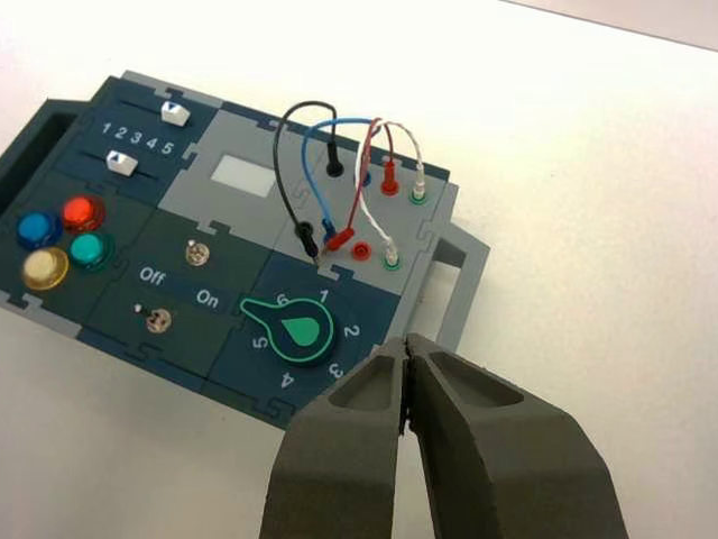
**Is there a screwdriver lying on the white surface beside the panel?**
No, there is no screwdriver on the white surface.

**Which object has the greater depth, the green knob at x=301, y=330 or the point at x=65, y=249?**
The point at x=65, y=249

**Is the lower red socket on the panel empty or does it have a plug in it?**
The lower red socket is empty.

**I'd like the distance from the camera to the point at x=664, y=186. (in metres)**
Roughly 0.446m

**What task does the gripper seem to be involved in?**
It seems to be about to work with the controls or cables on a panel.

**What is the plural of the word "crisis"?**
The plural of "crisis" is "crises".

